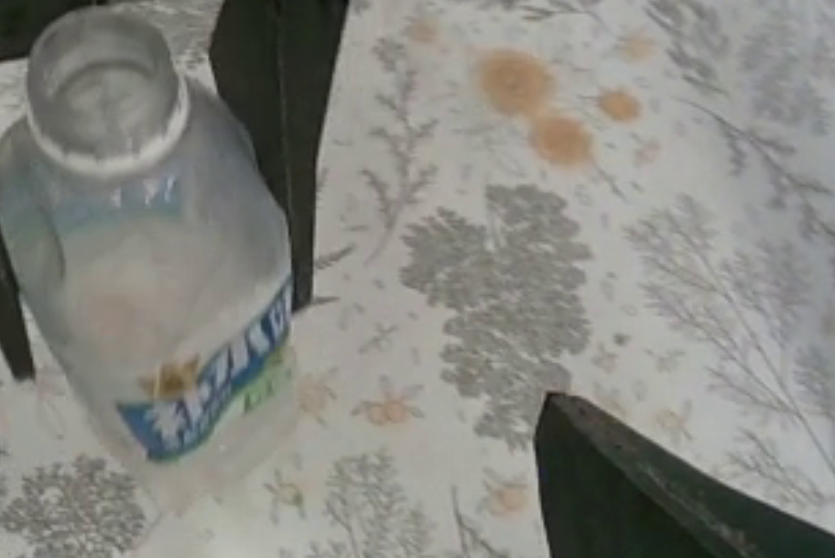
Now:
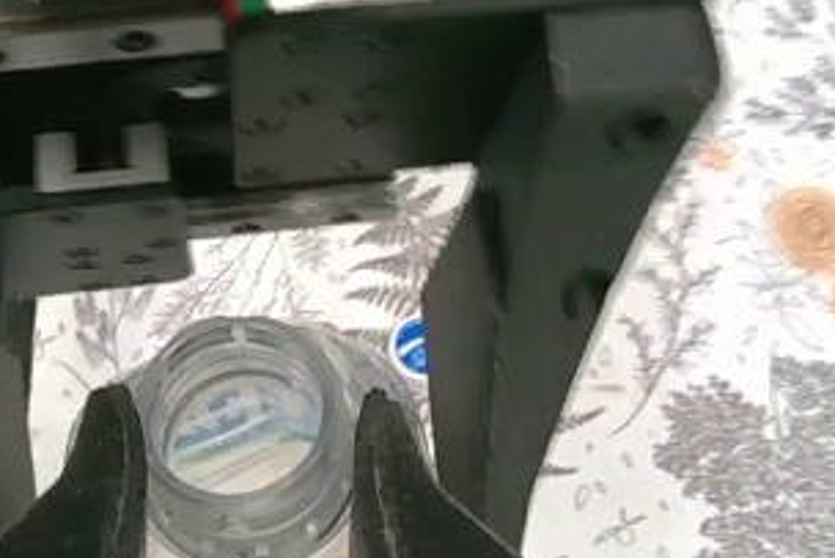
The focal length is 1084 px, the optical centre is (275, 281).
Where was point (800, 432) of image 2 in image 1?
[514, 242]
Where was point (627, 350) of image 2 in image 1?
[369, 195]
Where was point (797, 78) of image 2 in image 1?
out of view
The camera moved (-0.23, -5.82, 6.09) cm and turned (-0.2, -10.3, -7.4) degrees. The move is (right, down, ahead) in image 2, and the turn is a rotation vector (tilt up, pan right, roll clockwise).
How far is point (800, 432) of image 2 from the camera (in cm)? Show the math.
Match in image 1: (514, 242)
Lens distortion: small
Corrected for the turn = (514, 242) rotated by (0.2, 10.3, 7.4) degrees = (732, 282)
Parallax in y = 282 - 432 = -150 px
Pixels from centre = 282 - 281 = 1 px
Depth = (focal length · move down - pixels from centre · move ahead) / parallax = (1084 · (-5.82) - 1 · 6.09) / (-150) = (-6308.88 - 6.09) / (-150) = -6314.97 / (-150) = 42.1 cm
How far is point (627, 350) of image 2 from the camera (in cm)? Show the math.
Match in image 1: (369, 195)
Lens distortion: small
Corrected for the turn = (369, 195) rotated by (0.2, 10.3, 7.4) degrees = (581, 214)
Parallax in y = 214 - 350 = -136 px
Pixels from centre = 214 - 281 = -67 px
Depth = (focal length · move down - pixels from centre · move ahead) / parallax = (1084 · (-5.82) - (-67) · 6.09) / (-136) = (-6308.88 - (-408.03)) / (-136) = -5900.85 / (-136) = 43.4 cm
